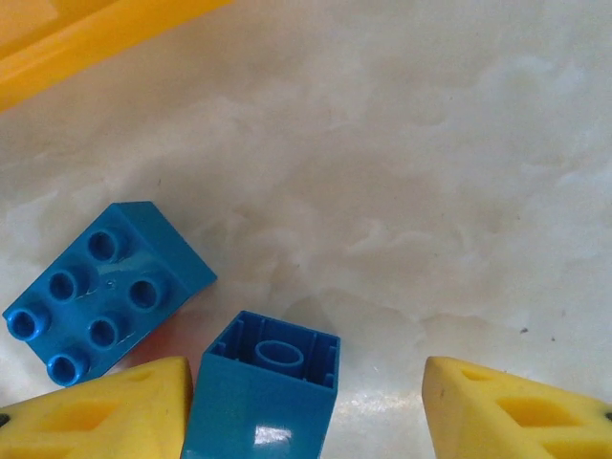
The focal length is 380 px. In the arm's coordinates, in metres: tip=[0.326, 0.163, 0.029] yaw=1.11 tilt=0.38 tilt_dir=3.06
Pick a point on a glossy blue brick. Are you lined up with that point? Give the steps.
Glossy blue brick: pixel (263, 393)
Going straight down, the gripper lands at: (308, 375)
Error right in the picture ≈ -0.007 m
Error up in the picture ≈ 0.003 m
Picture right, in the arm's axes = (cos(yaw), sin(yaw)) = (cos(1.11), sin(1.11)) = (0.445, 0.896)
Picture up, in the arm's axes = (-sin(yaw), cos(yaw)) = (-0.896, 0.445)
Move = error right × picture right + error up × picture up = -0.007 × (0.445, 0.896) + 0.003 × (-0.896, 0.445) = (-0.006, -0.005) m
Goal = tip + move = (0.326, 0.163) + (-0.006, -0.005) = (0.320, 0.158) m
Distance to move = √((-0.006)² + (-0.005)²) = 0.008 m
Lined up (within 0.02 m)? 0.008 < 0.02, so yes
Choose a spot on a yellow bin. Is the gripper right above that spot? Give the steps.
Yellow bin: pixel (86, 38)
Going straight down, the gripper lands at: (308, 375)
Error right in the picture ≈ -0.066 m
Error up in the picture ≈ 0.089 m
Picture right, in the arm's axes = (cos(yaw), sin(yaw)) = (cos(1.11), sin(1.11)) = (0.445, 0.896)
Picture up, in the arm's axes = (-sin(yaw), cos(yaw)) = (-0.896, 0.445)
Move = error right × picture right + error up × picture up = -0.066 × (0.445, 0.896) + 0.089 × (-0.896, 0.445) = (-0.109, -0.020) m
Goal = tip + move = (0.326, 0.163) + (-0.109, -0.020) = (0.217, 0.143) m
Distance to move = √((-0.109)² + (-0.020)²) = 0.111 m
Lined up (within 0.02 m)? 0.111 ≥ 0.02, so no
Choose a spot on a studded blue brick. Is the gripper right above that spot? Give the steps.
Studded blue brick: pixel (105, 291)
Going straight down, the gripper lands at: (308, 375)
Error right in the picture ≈ -0.054 m
Error up in the picture ≈ 0.019 m
Picture right, in the arm's axes = (cos(yaw), sin(yaw)) = (cos(1.11), sin(1.11)) = (0.445, 0.896)
Picture up, in the arm's axes = (-sin(yaw), cos(yaw)) = (-0.896, 0.445)
Move = error right × picture right + error up × picture up = -0.054 × (0.445, 0.896) + 0.019 × (-0.896, 0.445) = (-0.041, -0.040) m
Goal = tip + move = (0.326, 0.163) + (-0.041, -0.040) = (0.285, 0.123) m
Distance to move = √((-0.041)² + (-0.040)²) = 0.057 m
Lined up (within 0.02 m)? 0.057 ≥ 0.02, so no
